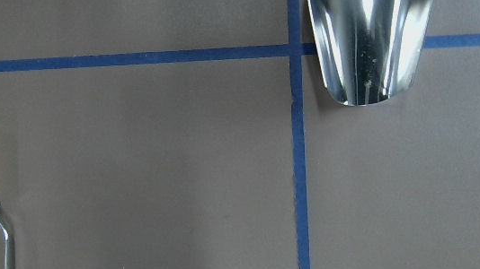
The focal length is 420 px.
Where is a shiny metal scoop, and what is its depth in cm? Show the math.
Pixel: (369, 19)
Edge pixels: (311, 23), (427, 23)
Apparent size = 427 - 311 = 116 px
Physical size ~ 8.7 cm
Depth = focal length * physical size / apparent size = 420 * 8.7 / 116 = 31.5 cm
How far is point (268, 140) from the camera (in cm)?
34.9
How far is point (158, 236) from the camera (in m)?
0.35
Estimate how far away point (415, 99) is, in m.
0.34
